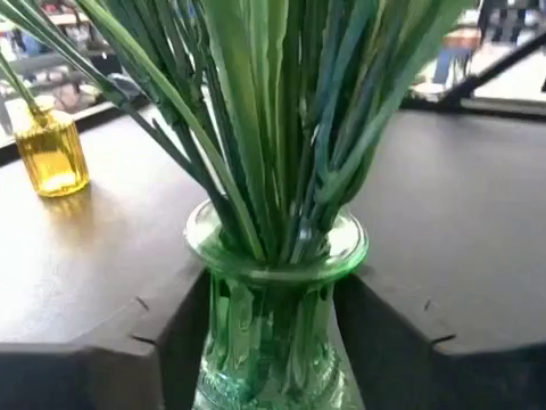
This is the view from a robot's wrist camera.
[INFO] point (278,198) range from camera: 0.084 meters
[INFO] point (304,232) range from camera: 0.087 meters
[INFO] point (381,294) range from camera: 0.079 meters
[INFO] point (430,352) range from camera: 0.061 meters
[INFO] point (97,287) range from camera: 0.262 meters
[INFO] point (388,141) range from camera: 0.488 meters
